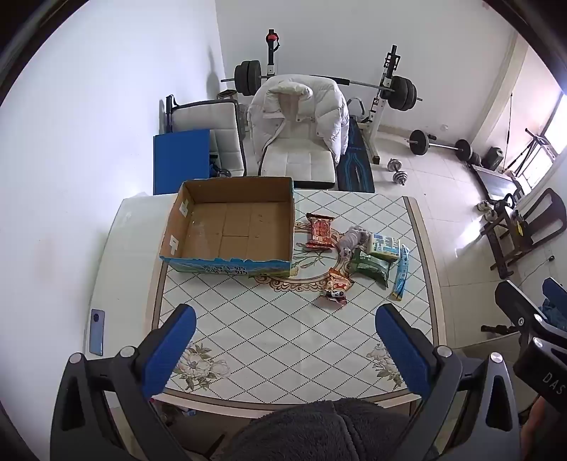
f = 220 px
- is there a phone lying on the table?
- Yes, on the left side.
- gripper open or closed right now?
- The gripper is open, with its two blue-padded fingers spread apart.
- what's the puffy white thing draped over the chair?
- It's a padded white jacket.
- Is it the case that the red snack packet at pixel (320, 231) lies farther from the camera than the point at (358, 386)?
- yes
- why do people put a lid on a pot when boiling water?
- The lid traps heat, so the water boils sooner.
